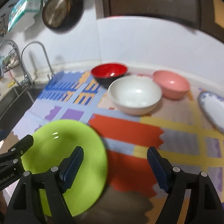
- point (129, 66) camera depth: 39.0 cm
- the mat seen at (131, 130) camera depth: 22.9 cm
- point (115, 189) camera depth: 14.5 cm
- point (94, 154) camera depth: 17.8 cm
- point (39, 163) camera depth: 17.6 cm
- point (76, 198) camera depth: 12.4 cm
